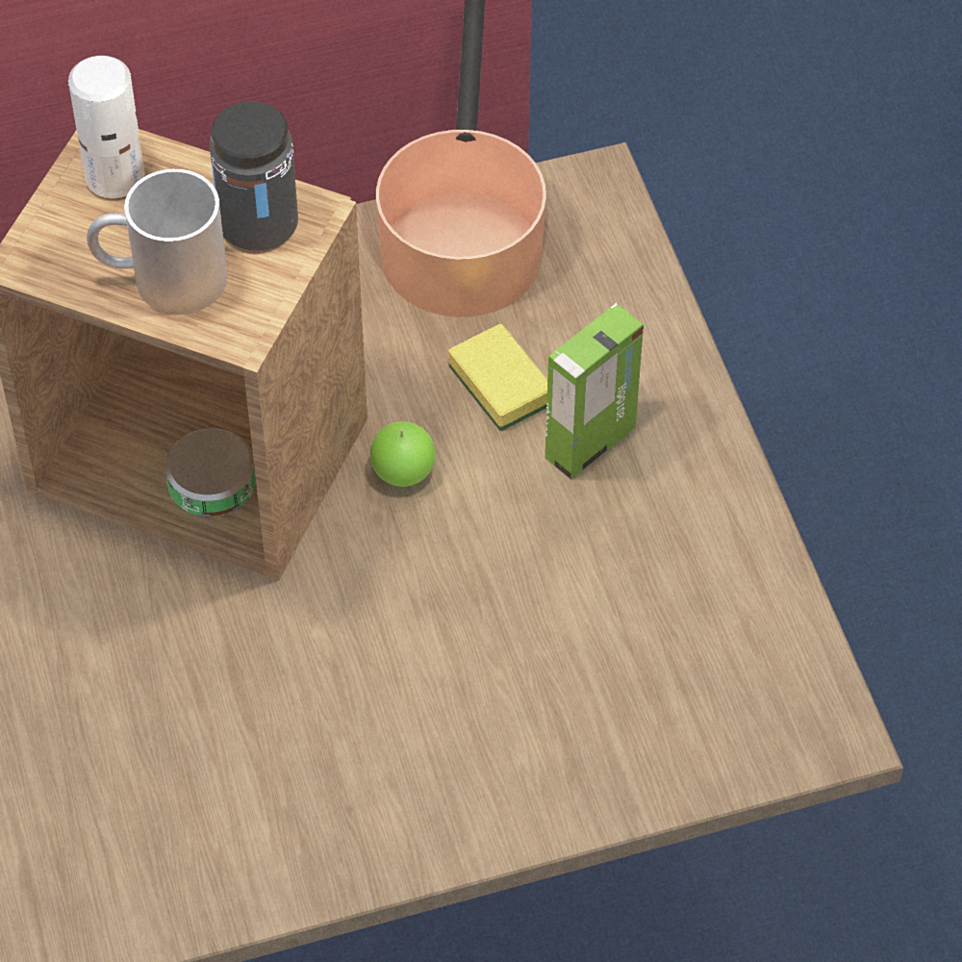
Let me know the depth of the sponge at (499,376).
[1] 277 cm
[2] 398 cm
[3] 193 cm
=> 1
Check: the pot at (462,207) nearer than 100 cm to camera?
[1] Yes
[2] No
=> 2
How far from the camera would you say pixel (72,88) is?
[1] 166 cm
[2] 241 cm
=> 2
Give me the range from the camera to the can at (211,472).
[1] 268 cm
[2] 130 cm
=> 1
Compute the depth of pixel (506,380) in camera coordinates.
[1] 277 cm
[2] 1294 cm
[3] 598 cm
[4] 128 cm
=> 1
Could you estimate how much farther pixel (41,68) is from the camera than pixel (394,895)?
[1] 67 cm
[2] 7 cm
[3] 32 cm
[4] 15 cm
=> 1
